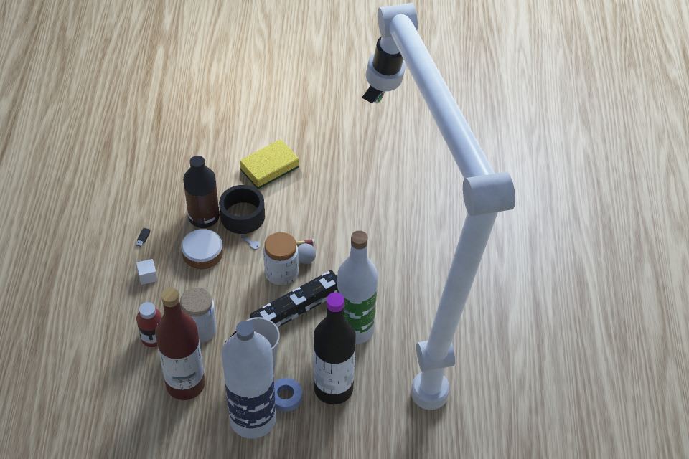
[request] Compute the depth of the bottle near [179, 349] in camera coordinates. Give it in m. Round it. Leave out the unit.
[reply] 2.1
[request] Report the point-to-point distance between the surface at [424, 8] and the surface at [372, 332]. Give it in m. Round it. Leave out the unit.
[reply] 1.0
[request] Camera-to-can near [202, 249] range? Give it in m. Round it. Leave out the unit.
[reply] 2.5
